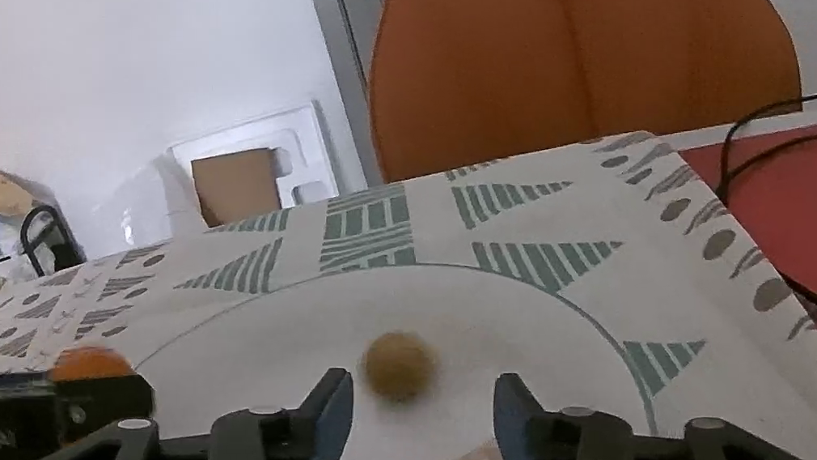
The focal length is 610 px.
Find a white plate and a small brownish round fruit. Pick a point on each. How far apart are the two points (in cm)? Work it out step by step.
White plate: at (261, 353), depth: about 24.5 cm
Small brownish round fruit: at (400, 360), depth: about 22.3 cm
Gap in the image plane: about 5.9 cm
Depth gap = 24.5 - 22.3 = 2.2 cm
Total distance = sqrt(gap in the image plane^2 + depth gap^2) = sqrt(5.9^2 + 2.2^2) = 6.3 cm
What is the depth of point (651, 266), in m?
0.269
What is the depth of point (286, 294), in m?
0.260
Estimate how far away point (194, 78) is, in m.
1.552
